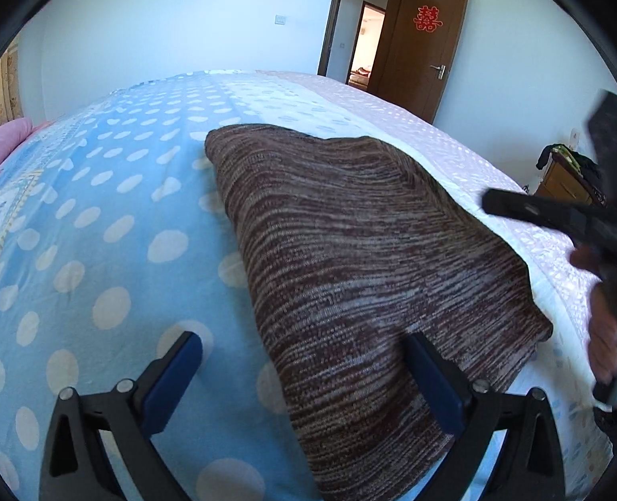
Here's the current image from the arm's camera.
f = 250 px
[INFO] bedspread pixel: x=108, y=231
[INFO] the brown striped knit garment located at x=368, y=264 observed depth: 0.115 meters.
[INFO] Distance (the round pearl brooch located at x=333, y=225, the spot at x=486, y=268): Not visible.
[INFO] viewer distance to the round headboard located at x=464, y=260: No round headboard in view.
